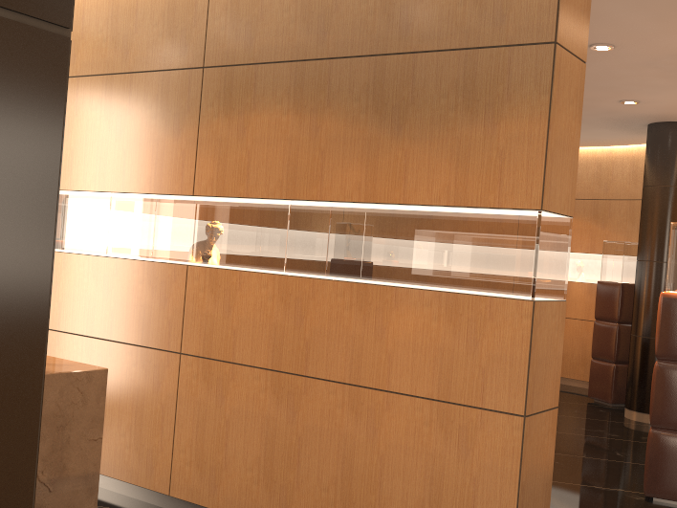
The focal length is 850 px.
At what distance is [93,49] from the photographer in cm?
554

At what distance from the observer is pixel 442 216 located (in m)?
4.02

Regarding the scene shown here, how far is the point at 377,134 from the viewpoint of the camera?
4.25 m

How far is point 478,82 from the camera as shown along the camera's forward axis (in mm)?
3933

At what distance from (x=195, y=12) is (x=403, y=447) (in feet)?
9.11

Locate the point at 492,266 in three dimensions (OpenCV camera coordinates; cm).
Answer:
(71, 6, 386)

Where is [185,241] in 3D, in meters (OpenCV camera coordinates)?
(-0.89, -0.07, 4.99)

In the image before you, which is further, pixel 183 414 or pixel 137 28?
pixel 137 28

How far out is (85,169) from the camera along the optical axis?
5.53 metres

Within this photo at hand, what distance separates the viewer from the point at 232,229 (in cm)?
479

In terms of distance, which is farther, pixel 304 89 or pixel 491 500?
pixel 304 89

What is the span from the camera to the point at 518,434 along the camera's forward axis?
374 centimetres

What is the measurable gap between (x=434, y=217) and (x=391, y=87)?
70 centimetres

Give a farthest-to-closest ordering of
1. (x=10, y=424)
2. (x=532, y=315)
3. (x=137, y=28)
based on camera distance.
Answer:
(x=137, y=28) → (x=532, y=315) → (x=10, y=424)

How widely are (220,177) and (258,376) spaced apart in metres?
1.15

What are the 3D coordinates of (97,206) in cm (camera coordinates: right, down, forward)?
(-153, -30, 546)

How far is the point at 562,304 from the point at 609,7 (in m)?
2.41

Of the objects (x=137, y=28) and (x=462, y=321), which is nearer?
(x=462, y=321)

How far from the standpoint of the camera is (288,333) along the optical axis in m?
4.52

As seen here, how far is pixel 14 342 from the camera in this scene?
0.92 metres

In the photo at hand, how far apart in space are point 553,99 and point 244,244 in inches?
74.4

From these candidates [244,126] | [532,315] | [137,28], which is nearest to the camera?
[532,315]

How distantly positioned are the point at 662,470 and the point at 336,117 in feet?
11.6
